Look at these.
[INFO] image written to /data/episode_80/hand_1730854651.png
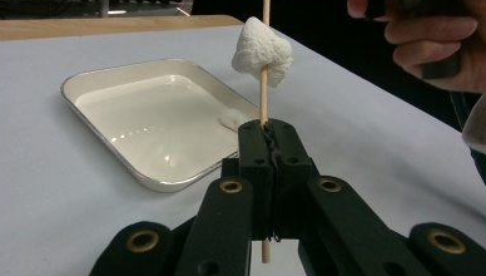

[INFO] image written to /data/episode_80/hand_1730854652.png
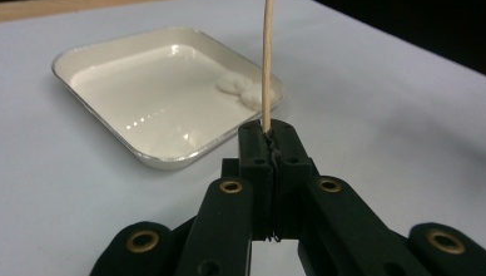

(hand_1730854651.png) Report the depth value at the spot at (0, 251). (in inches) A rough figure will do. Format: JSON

{"result_in": 5}

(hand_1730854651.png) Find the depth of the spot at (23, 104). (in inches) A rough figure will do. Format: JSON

{"result_in": 9}

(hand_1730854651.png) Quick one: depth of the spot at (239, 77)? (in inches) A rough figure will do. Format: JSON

{"result_in": 15}

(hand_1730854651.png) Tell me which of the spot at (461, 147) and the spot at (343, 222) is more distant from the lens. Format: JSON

{"result": "spot at (461, 147)"}

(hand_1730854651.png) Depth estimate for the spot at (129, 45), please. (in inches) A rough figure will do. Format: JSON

{"result_in": 14}

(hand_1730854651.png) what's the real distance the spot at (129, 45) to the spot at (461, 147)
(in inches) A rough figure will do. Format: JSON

{"result_in": 20}

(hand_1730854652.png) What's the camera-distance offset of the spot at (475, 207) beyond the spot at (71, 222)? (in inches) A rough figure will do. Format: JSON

{"result_in": 3}

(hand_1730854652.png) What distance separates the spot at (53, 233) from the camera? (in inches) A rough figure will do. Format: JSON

{"result_in": 5}

